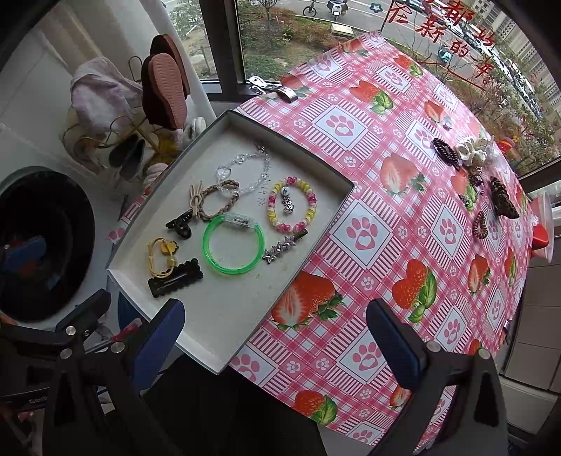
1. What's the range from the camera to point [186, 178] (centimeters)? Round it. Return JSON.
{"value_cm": 29}
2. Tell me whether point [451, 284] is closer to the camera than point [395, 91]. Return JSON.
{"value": true}
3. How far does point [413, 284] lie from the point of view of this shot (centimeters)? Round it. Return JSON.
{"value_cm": 27}
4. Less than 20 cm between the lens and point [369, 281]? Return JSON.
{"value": false}
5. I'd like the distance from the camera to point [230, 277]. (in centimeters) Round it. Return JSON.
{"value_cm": 27}
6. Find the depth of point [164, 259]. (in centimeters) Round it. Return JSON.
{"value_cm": 27}
